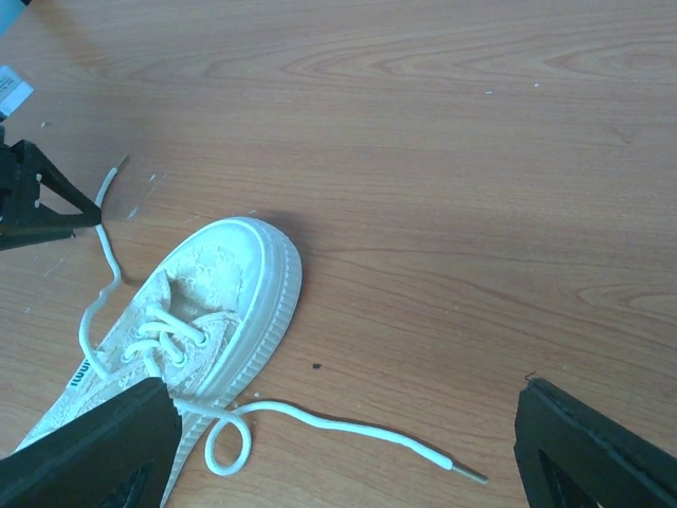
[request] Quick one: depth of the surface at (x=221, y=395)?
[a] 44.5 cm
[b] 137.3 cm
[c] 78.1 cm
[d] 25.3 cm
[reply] d
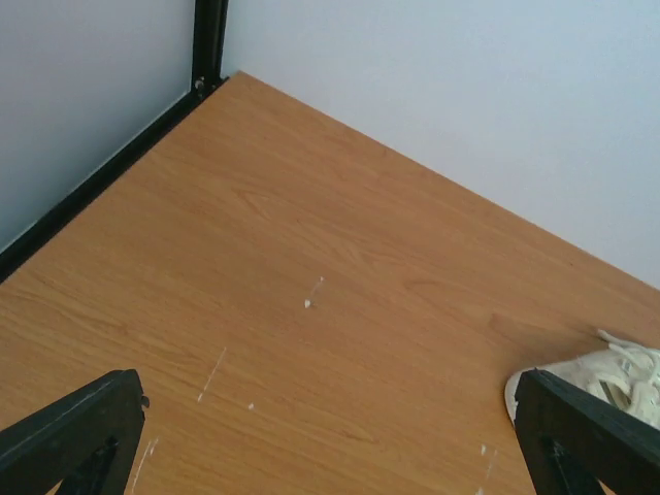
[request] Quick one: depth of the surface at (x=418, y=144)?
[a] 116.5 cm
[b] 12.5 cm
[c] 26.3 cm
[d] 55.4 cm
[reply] d
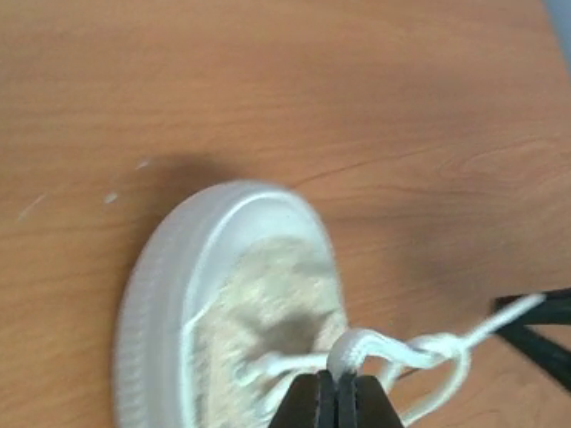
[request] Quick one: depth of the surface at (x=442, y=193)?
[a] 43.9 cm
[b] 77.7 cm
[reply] a
